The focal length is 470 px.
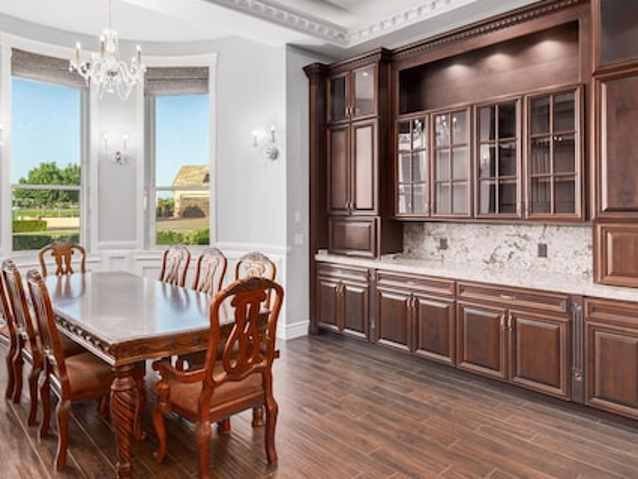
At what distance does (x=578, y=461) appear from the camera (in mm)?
2873

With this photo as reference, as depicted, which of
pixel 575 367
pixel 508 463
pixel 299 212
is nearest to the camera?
pixel 508 463

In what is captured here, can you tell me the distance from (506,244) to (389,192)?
3.90ft

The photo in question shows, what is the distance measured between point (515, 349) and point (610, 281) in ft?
2.66

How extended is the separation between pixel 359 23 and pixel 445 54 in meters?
1.06

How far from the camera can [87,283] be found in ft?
12.6

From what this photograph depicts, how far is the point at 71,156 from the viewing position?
5372 millimetres

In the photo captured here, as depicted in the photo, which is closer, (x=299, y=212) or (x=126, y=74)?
(x=126, y=74)

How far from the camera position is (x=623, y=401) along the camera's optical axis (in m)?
3.25

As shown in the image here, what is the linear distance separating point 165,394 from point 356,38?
4018mm

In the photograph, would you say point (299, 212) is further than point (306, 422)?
Yes

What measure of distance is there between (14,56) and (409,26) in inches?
167

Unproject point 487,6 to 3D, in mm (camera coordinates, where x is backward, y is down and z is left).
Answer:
(-4022, -1995, -1423)

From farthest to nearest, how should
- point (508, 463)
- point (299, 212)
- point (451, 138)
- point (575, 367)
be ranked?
1. point (299, 212)
2. point (451, 138)
3. point (575, 367)
4. point (508, 463)

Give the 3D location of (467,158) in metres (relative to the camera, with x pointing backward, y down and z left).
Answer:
(-4.25, -0.73, -1.30)

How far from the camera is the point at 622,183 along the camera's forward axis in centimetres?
326

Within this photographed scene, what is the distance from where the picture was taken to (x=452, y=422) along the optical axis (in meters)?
3.28

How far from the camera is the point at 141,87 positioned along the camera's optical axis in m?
5.56

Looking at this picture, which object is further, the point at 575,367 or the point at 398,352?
the point at 398,352

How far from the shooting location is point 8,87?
4.68m

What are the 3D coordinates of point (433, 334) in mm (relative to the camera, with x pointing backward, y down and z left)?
(-4236, 810, -972)

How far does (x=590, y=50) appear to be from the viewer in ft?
11.5

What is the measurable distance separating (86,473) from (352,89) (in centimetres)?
411
